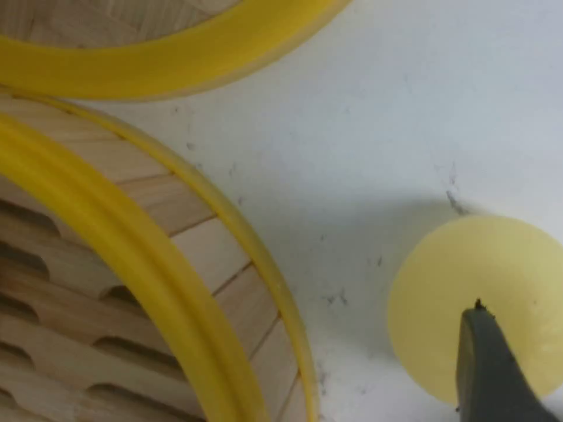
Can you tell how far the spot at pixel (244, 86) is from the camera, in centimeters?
17.5 centimeters

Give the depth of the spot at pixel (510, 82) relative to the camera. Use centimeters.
15.6 centimeters

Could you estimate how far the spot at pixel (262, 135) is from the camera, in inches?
6.9 inches

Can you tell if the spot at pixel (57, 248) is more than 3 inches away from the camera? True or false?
true

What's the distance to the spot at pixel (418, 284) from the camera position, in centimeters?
14.3 centimeters

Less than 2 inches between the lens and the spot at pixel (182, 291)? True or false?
false

